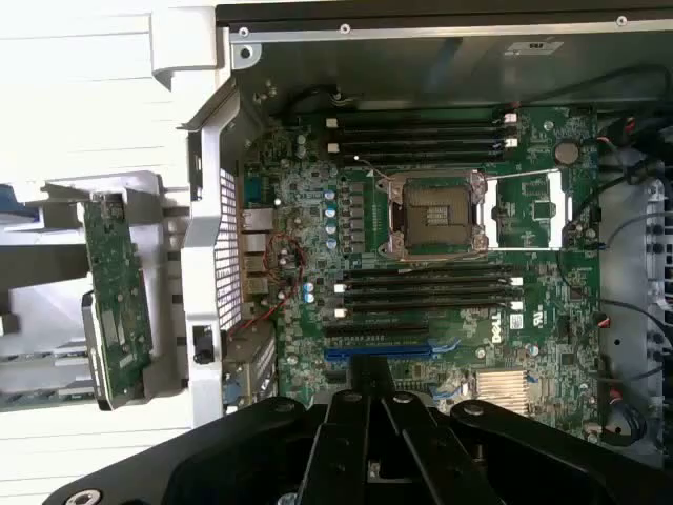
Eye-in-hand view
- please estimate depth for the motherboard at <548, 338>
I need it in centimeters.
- Roughly 36.3 cm.
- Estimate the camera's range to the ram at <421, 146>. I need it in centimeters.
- Roughly 35.7 cm from the viewpoint.
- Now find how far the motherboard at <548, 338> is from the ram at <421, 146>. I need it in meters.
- The distance is about 0.202 m.
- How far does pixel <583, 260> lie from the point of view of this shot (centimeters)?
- That's 35.9 cm.
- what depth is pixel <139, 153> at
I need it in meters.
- I'd say 0.380 m.
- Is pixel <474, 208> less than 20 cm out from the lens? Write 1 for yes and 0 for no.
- 0
